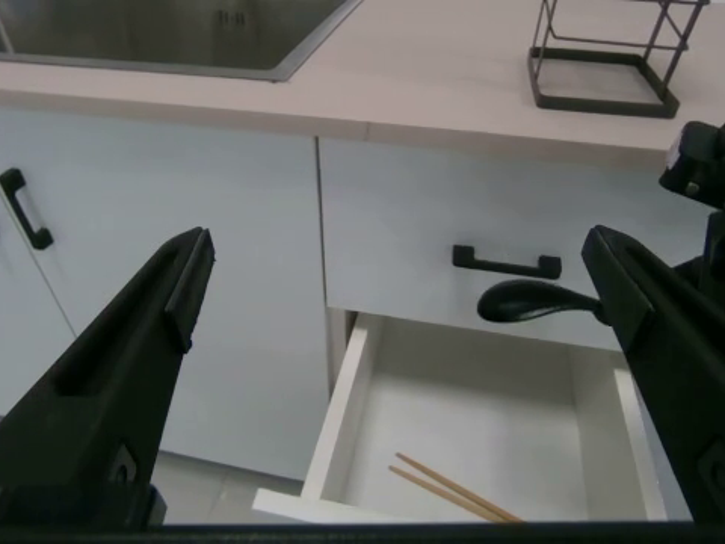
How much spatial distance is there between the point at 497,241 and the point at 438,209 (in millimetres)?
66

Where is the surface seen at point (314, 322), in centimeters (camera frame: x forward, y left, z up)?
(59.5, 5.8, -6.1)

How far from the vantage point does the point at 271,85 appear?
0.48 meters

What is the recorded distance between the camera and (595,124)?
42.1cm

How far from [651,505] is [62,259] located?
2.289 feet

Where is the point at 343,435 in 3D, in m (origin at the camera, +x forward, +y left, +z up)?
(0.542, 0.022, -0.180)

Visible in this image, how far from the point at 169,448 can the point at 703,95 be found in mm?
891

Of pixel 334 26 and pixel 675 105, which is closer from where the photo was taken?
pixel 675 105

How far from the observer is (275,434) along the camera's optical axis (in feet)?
2.49

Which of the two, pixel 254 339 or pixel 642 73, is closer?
pixel 642 73

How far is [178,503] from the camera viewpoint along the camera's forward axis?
0.90m

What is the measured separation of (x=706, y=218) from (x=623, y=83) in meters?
0.16

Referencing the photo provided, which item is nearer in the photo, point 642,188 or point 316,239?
point 642,188

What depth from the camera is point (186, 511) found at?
2.907 feet

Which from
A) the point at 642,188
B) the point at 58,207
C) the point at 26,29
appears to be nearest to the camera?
the point at 642,188

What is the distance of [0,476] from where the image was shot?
0.07 meters

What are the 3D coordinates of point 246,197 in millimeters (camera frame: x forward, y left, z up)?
(502, 117, 74)

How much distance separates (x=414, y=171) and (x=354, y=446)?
36.1 cm

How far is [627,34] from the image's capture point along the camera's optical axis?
0.69m

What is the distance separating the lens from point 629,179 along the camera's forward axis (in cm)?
41.8

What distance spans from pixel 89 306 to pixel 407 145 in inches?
19.32

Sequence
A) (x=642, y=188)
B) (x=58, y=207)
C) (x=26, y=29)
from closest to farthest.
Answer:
1. (x=642, y=188)
2. (x=58, y=207)
3. (x=26, y=29)

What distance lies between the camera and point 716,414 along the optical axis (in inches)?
3.21
